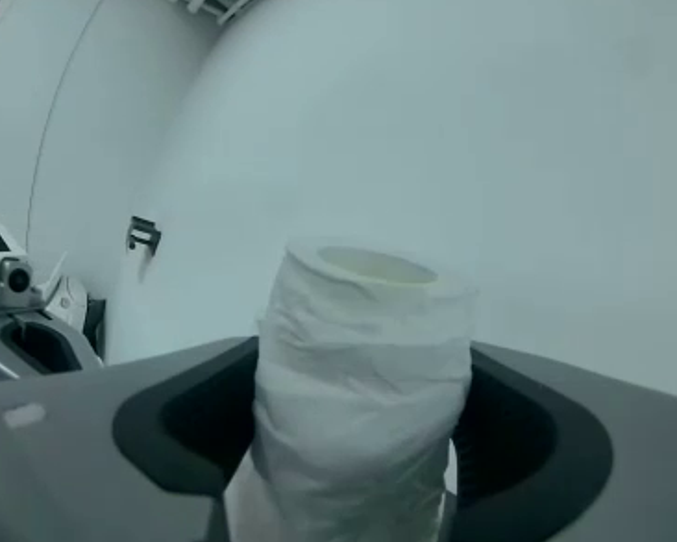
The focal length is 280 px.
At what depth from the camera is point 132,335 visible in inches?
39.12

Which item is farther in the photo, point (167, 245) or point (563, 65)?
point (167, 245)

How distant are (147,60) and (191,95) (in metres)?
0.56

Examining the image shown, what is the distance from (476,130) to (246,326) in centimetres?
45.5

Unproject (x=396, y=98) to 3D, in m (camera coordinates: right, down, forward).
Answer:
(0.086, -0.255, 0.359)

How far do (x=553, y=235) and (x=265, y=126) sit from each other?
638 mm

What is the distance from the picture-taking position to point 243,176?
0.62 metres

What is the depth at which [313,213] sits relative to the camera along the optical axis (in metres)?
0.42

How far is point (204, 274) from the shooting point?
63.7 centimetres

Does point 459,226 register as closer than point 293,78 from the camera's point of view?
Yes

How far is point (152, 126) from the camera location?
1636 millimetres

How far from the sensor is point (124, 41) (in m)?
1.28

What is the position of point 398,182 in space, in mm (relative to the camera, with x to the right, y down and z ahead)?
(76, -111, 333)

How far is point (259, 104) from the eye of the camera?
0.68 metres

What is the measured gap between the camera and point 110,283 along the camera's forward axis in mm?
1729

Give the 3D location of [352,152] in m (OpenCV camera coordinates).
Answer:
(0.020, -0.179, 0.397)

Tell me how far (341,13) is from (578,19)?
0.59m

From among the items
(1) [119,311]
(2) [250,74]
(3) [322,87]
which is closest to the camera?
(3) [322,87]

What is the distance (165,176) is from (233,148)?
0.77 meters

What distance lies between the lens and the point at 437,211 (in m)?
0.29

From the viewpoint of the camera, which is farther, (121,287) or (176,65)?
(176,65)

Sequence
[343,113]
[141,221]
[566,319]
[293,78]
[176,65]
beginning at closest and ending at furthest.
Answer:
[566,319] → [343,113] → [293,78] → [141,221] → [176,65]

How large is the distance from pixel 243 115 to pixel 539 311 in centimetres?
86.0
